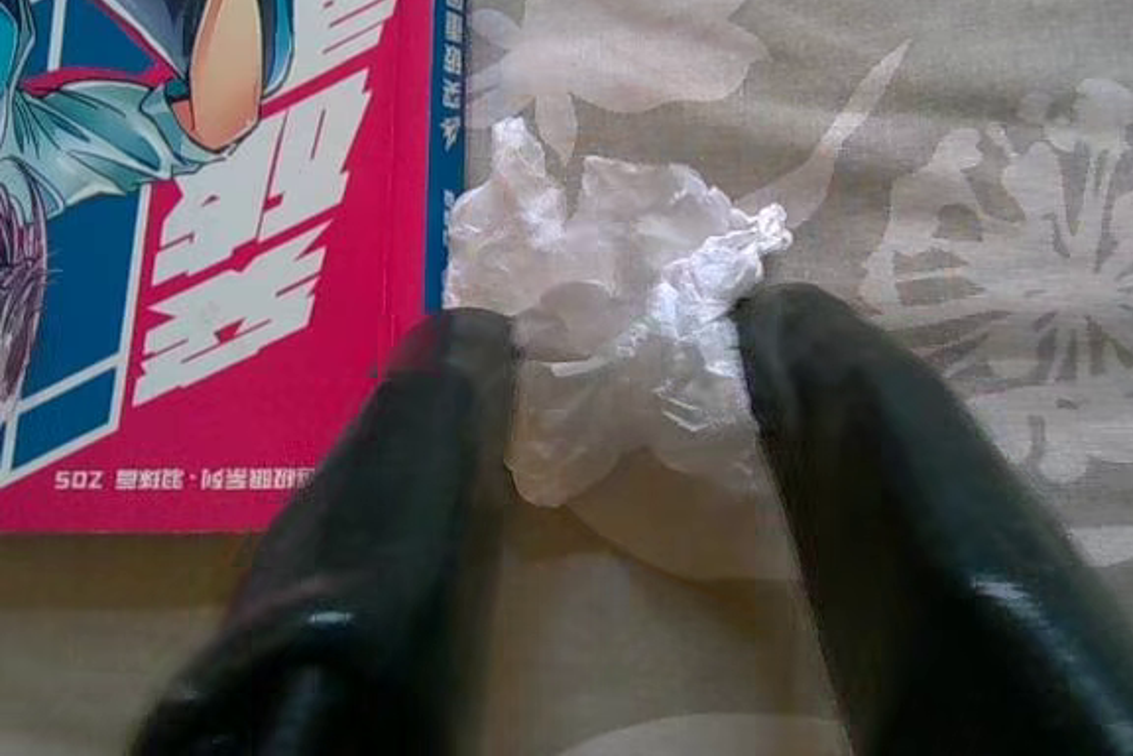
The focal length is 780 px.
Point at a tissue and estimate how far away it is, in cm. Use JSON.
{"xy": [618, 288], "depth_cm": 10.4}
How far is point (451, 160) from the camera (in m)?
0.12
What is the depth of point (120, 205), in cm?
12.1
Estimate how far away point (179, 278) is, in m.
0.12
